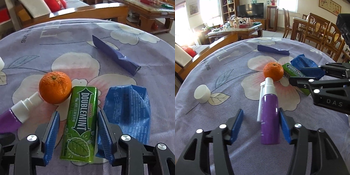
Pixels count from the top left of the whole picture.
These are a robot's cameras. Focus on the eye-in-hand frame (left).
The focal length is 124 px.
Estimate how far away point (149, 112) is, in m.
0.109
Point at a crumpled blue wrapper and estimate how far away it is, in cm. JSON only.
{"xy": [130, 111], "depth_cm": 11.2}
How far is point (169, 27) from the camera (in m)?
1.493
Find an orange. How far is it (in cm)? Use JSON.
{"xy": [55, 87], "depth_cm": 13.1}
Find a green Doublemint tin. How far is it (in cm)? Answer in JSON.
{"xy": [80, 121], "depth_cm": 10.9}
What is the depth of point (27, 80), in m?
0.176
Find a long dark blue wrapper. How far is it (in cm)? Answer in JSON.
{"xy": [116, 56], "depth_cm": 17.6}
